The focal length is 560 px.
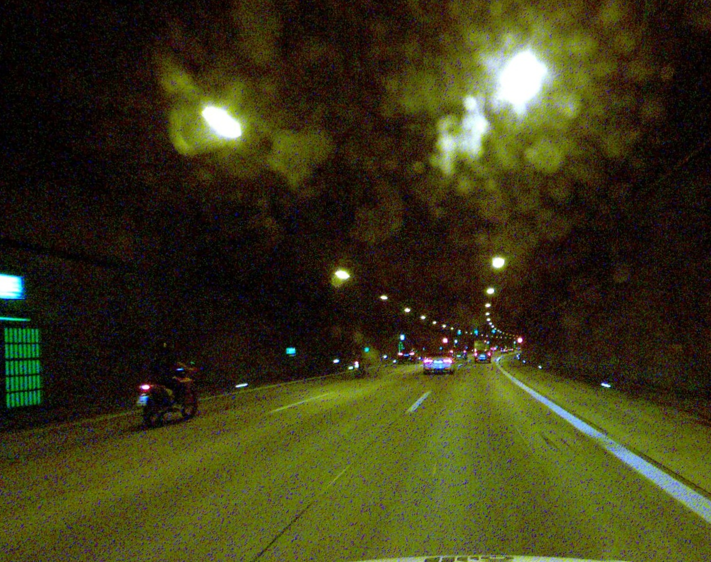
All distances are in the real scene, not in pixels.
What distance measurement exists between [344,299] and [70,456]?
95.0 feet

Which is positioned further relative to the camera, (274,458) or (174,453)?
(174,453)

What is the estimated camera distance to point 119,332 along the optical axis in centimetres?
1785

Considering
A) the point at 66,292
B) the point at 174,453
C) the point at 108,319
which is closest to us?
the point at 174,453

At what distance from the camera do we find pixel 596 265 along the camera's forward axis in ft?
67.9

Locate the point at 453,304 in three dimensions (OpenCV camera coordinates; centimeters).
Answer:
(802, 187, 4422)

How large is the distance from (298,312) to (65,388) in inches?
761

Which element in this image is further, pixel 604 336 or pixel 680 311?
pixel 604 336

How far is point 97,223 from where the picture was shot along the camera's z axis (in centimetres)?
1746

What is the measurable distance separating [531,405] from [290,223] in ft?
42.0

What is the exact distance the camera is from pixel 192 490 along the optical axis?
6.37 metres

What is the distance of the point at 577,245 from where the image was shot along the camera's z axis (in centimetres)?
2047

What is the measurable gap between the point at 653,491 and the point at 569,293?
84.1 feet

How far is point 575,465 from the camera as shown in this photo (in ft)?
21.2

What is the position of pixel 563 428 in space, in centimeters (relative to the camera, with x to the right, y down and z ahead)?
(384, 267, 959)

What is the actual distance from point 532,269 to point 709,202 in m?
13.5

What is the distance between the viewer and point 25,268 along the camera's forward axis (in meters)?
14.7

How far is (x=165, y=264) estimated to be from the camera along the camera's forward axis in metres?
20.8

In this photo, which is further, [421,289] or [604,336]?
[421,289]

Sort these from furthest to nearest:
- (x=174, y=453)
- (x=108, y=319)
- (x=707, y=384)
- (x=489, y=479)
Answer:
(x=108, y=319) > (x=707, y=384) > (x=174, y=453) > (x=489, y=479)

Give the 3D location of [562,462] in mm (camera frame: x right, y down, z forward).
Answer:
(2695, 2326, 6707)

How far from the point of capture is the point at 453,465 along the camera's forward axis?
6.98 metres

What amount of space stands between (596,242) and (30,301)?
17.7 m
